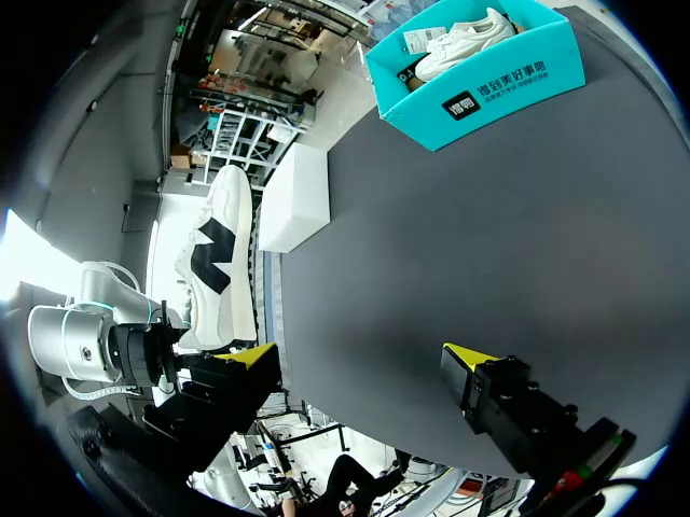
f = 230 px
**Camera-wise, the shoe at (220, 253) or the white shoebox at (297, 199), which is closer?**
shoe

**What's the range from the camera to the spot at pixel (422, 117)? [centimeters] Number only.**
32.9

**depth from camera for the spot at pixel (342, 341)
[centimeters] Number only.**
64.2

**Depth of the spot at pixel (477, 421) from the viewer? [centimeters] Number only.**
6.1

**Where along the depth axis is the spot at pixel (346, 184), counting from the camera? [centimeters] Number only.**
67.3

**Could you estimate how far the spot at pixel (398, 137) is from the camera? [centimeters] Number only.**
51.3

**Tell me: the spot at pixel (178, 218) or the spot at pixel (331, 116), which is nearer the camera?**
spot at pixel (331, 116)

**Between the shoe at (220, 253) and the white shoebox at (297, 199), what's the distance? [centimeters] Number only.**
44.2

